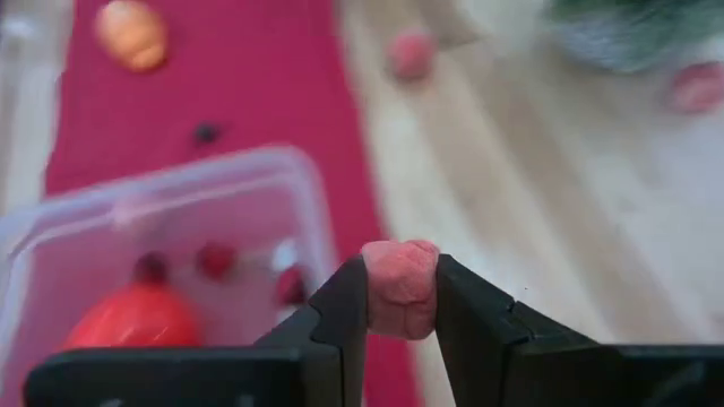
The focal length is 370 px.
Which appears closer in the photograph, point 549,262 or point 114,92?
point 549,262

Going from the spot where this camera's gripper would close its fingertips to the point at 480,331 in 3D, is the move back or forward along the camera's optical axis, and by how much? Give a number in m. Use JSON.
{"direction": "back", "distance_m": 0.041}

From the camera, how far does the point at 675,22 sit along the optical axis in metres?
0.188

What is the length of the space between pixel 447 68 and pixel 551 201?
124mm

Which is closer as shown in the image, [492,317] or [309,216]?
[492,317]

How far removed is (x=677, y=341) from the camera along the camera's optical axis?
187 millimetres

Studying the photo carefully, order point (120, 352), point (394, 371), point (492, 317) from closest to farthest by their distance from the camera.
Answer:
point (120, 352) < point (492, 317) < point (394, 371)

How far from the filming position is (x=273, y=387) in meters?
0.036

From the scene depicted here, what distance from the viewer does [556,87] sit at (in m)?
0.257

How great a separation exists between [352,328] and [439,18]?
0.956ft

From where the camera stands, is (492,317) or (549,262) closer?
(492,317)

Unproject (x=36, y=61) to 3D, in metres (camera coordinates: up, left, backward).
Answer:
(0.126, 0.287, -0.319)

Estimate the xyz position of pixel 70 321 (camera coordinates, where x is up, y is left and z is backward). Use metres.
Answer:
(-0.065, 0.162, -0.201)

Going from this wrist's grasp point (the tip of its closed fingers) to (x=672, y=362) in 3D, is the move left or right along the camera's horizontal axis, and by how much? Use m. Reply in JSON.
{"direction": "right", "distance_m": 0.019}

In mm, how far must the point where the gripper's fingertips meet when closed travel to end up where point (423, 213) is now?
124

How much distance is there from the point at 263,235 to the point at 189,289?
54 millimetres

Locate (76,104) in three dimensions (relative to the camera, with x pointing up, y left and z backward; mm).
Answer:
(81, 230, -291)

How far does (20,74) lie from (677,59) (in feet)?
1.712

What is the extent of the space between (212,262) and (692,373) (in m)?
0.214

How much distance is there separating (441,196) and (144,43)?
0.855 feet

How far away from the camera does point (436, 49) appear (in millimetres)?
281

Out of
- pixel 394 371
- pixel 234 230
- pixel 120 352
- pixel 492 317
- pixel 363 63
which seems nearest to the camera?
pixel 120 352

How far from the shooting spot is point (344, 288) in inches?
3.18

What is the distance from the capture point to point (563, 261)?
0.685ft

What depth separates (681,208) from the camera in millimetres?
215

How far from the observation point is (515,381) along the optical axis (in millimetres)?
57

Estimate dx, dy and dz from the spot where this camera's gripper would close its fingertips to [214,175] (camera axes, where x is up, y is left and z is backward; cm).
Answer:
(3.2, 8.2, -6.7)
